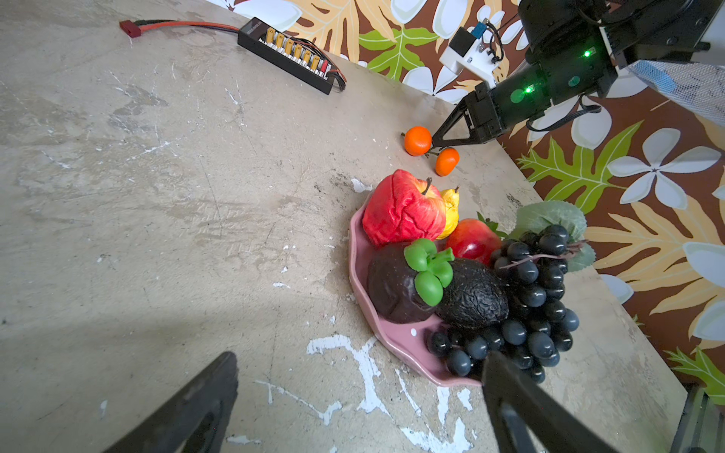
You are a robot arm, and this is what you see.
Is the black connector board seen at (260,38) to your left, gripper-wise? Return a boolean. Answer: True
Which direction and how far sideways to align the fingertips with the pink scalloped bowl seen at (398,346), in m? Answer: 0.029 metres to the right, approximately.
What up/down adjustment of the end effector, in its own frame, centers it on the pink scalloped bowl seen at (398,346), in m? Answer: You'd move 0.075 metres down.
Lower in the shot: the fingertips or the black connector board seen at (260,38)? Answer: The fingertips are lower in the shot.
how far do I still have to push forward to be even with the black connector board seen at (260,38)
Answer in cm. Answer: Looks like 36.7 centimetres.
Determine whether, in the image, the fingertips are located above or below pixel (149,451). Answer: The fingertips appear above pixel (149,451) in the image.
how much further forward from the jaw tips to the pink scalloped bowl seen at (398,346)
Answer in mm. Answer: Approx. 69 millimetres.
